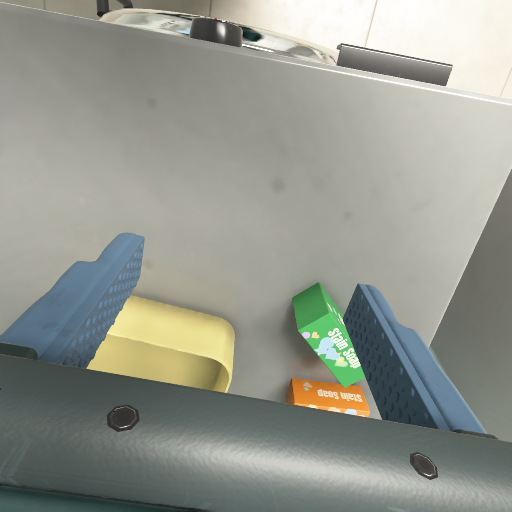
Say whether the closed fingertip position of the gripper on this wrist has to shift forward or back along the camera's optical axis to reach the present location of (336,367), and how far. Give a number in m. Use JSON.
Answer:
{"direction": "forward", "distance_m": 0.201}

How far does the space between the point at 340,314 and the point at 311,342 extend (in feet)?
0.196

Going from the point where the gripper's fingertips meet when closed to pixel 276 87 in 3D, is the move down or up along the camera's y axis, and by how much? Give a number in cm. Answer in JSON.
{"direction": "up", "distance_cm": 15.3}

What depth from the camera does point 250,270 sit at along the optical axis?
374 millimetres

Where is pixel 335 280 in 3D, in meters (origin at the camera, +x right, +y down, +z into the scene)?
(0.085, 0.026, 0.380)

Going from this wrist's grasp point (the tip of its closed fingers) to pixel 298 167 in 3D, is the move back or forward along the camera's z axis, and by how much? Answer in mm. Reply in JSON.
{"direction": "forward", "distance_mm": 176}

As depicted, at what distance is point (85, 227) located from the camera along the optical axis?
13.84 inches

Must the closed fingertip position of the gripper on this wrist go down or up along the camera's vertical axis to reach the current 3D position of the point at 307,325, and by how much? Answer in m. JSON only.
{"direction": "down", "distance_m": 0.055}

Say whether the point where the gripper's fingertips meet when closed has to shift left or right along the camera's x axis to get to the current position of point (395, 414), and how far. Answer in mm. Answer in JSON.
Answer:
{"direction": "right", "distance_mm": 44}

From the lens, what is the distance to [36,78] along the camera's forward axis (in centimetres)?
29.6

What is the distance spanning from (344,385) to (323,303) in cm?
9.3

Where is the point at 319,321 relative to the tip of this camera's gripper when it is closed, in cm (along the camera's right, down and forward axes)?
(6.2, 5.1, 17.7)

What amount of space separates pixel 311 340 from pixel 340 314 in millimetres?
60

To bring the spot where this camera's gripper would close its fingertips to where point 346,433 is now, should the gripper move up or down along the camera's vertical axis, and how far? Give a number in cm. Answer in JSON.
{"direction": "down", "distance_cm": 2.1}

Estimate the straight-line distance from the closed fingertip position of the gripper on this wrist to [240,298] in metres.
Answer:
0.239

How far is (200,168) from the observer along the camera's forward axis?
32.8cm

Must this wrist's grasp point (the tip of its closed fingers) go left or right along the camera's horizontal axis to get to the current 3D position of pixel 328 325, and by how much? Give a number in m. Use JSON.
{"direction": "right", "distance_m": 0.071}

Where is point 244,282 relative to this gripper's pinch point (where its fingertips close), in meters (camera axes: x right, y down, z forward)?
(-0.010, 0.018, 0.227)

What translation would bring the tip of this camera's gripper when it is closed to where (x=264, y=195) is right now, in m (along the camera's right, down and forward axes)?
(0.011, -0.068, 0.187)

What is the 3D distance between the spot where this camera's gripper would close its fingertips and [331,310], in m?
0.208
